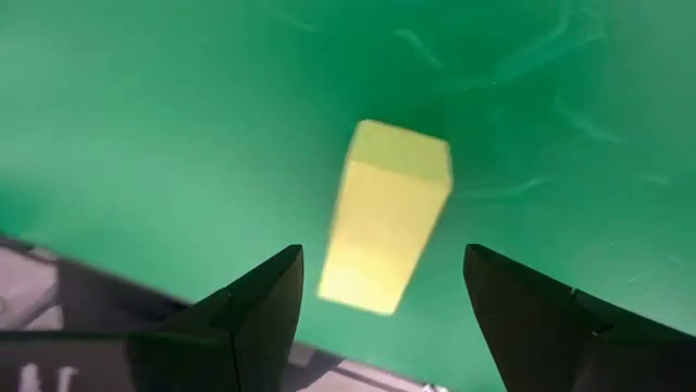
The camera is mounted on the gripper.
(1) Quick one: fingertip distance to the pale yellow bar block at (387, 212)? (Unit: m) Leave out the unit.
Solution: 0.014
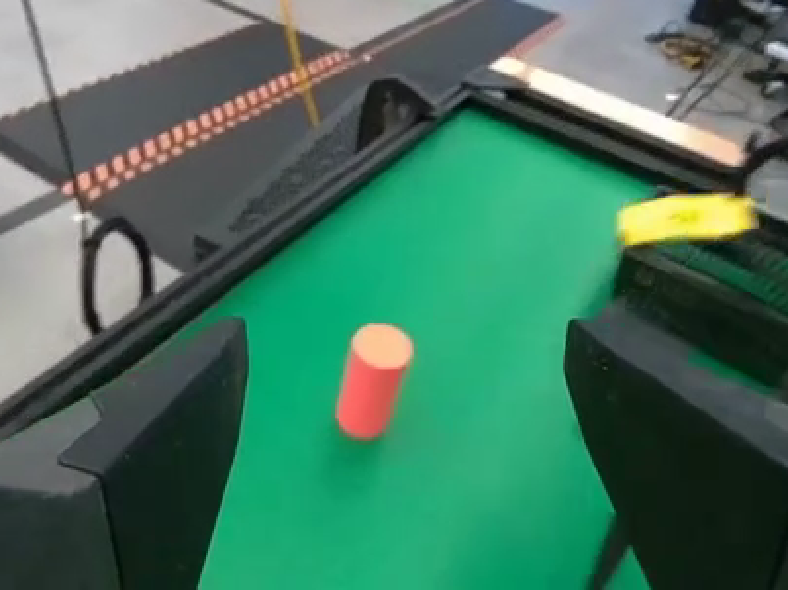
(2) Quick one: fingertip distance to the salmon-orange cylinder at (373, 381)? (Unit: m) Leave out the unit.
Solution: 0.213
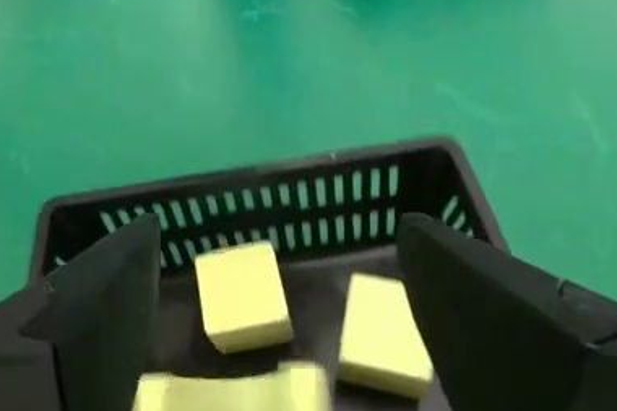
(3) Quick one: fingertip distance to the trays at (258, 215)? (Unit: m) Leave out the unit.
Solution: 0.093
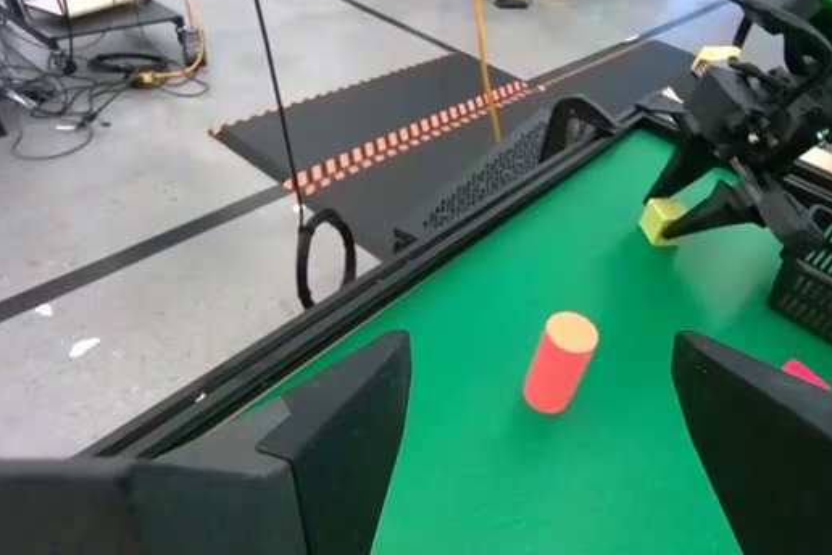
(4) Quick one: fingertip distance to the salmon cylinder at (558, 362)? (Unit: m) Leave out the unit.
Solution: 0.183
